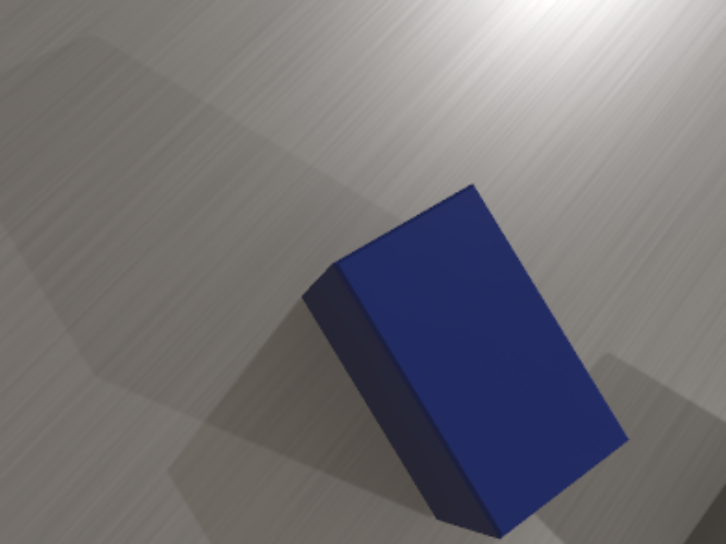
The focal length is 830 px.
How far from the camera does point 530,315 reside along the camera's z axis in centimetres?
18.7

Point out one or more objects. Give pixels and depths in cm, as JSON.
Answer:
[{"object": "block", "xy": [463, 367], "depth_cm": 18.1}]

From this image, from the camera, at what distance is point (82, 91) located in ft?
0.725

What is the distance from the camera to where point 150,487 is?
20.6cm

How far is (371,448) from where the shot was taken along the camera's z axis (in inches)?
8.65

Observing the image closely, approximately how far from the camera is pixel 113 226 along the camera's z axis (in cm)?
21.6

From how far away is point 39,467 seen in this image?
0.202 metres

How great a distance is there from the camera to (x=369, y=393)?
211mm
